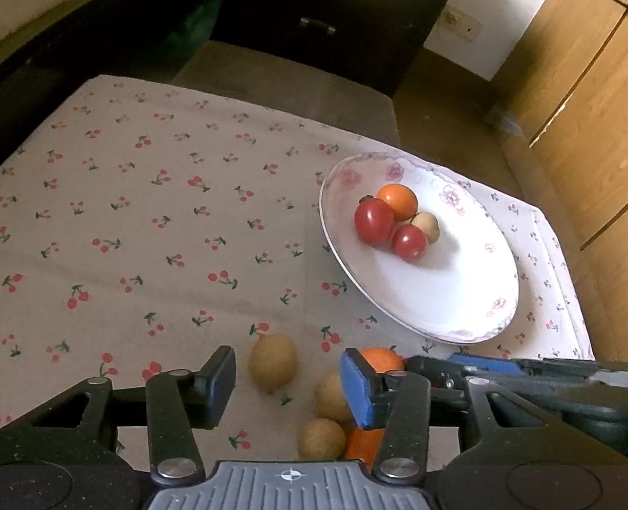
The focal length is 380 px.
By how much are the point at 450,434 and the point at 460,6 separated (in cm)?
141.5

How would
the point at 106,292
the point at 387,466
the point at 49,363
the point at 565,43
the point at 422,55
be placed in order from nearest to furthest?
1. the point at 387,466
2. the point at 49,363
3. the point at 106,292
4. the point at 565,43
5. the point at 422,55

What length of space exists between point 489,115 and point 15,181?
58.75 inches

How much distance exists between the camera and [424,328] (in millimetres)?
257

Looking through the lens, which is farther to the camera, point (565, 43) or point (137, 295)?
point (565, 43)

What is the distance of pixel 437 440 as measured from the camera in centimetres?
22.6

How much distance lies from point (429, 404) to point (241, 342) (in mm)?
155

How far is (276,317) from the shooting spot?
0.790 feet

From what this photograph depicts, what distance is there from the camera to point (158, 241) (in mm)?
240

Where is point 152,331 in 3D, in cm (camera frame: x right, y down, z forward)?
(-9.4, 4.5, 20.4)

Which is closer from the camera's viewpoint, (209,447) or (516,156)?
(209,447)

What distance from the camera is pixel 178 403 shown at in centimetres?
8.3

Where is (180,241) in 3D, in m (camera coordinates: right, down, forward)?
(-0.091, -0.009, 0.247)

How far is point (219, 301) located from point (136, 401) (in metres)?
0.145

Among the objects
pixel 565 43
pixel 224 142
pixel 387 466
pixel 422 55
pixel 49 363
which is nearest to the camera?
pixel 387 466

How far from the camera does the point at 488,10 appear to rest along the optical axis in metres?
1.075

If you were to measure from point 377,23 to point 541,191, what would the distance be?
0.666m

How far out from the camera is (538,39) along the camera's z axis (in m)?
1.009

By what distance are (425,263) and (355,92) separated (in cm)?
29.1

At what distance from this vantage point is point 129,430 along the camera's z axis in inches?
6.57

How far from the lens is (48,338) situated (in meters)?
0.173

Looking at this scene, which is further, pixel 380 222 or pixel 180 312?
pixel 380 222

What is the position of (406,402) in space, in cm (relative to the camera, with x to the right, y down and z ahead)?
(2.3, 3.6, 8.6)
